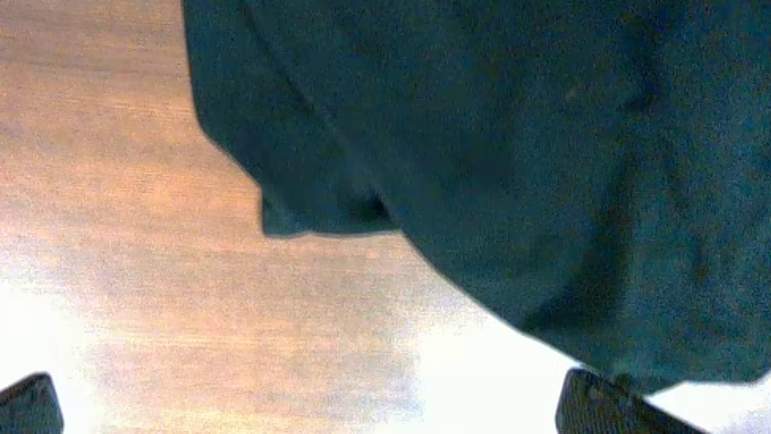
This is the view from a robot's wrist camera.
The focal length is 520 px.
After a 0.1 m push forward along its pointing axis, is the end effector still shy of the garment at pixel (x=521, y=95)? Reply YES or NO.
=> YES
What direction, left or right, puts the gripper in line with the garment at pixel (x=521, y=95)?
=> right
